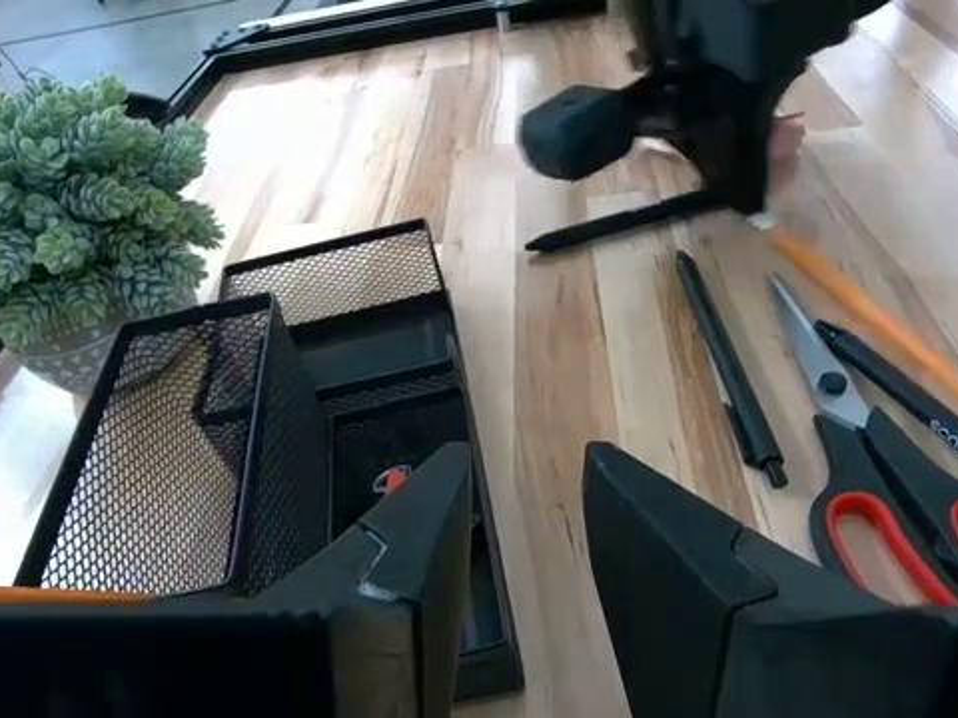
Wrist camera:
1. From the wrist camera, does the scissors at pixel [917, 507] show up left or right of the gripper? Reply in plain English.
Easy: right.
2. how far away is the scissors at pixel [917, 507] from the camera in this shot
Reply in plain English.
The camera is 216 mm from the scissors at pixel [917, 507].
3. Going by the picture from the wrist, should the gripper shift up or shift down to point at the scissors at pixel [917, 507]? Reply in plain English.
The answer is down.
